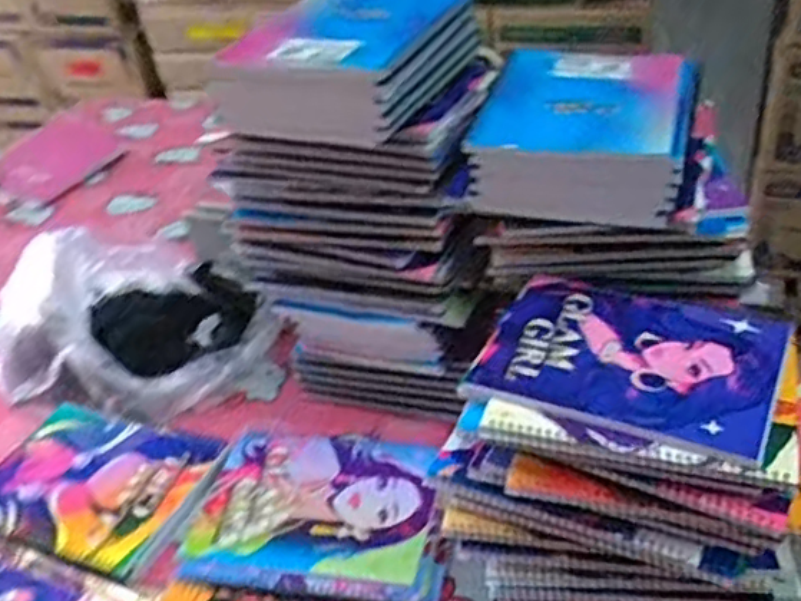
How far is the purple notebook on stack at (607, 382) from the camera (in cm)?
58.8
